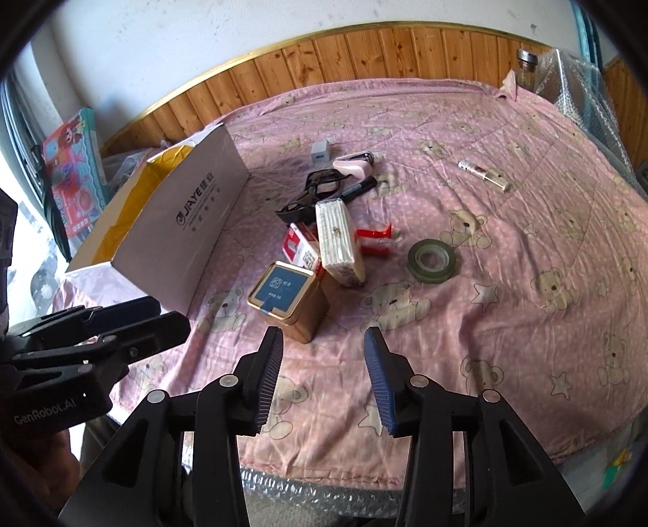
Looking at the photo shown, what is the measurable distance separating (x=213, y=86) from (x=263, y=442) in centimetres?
90.6

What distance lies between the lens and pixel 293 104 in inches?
25.06

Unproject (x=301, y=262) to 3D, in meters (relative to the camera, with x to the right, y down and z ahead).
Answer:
(-0.019, -0.006, 0.249)

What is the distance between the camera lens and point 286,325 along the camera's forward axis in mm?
189

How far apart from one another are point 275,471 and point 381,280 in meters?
0.195

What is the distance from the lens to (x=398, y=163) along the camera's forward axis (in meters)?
0.343

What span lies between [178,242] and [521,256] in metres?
0.391

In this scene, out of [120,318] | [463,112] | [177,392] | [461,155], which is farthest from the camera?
[463,112]

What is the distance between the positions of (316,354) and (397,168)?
0.932 ft

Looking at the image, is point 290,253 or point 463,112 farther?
point 463,112

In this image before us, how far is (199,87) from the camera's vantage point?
0.595 meters

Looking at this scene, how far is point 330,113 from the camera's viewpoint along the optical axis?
550 mm

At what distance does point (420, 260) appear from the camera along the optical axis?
22.9 centimetres

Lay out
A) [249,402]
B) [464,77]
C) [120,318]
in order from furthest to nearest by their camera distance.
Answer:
1. [464,77]
2. [120,318]
3. [249,402]

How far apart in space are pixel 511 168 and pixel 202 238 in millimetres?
472

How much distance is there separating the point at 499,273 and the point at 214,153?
1.341ft

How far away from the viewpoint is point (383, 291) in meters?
0.226

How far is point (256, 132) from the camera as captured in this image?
0.592 metres

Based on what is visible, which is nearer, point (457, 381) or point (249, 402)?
point (249, 402)

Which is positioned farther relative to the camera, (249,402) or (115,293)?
(115,293)

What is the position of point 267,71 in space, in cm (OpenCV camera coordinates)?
(-16.0, -59.1, 56.6)

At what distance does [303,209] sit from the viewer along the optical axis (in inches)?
10.23

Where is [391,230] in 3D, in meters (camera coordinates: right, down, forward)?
(0.079, -0.043, 0.270)
